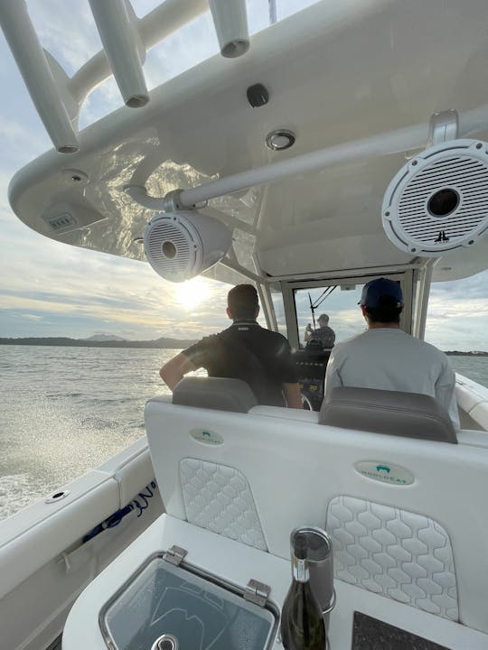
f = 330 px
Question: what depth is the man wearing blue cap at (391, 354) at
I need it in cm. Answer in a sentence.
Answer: The distance between the camera and the man wearing blue cap at (391, 354) comes out to 124.8 cm.

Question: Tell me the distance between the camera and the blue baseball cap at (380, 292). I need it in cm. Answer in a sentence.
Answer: The camera is separated from the blue baseball cap at (380, 292) by 139.8 cm.

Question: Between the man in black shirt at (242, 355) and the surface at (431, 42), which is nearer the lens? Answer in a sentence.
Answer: Between the man in black shirt at (242, 355) and the surface at (431, 42), the nearer to the camera turns out to be the surface at (431, 42).

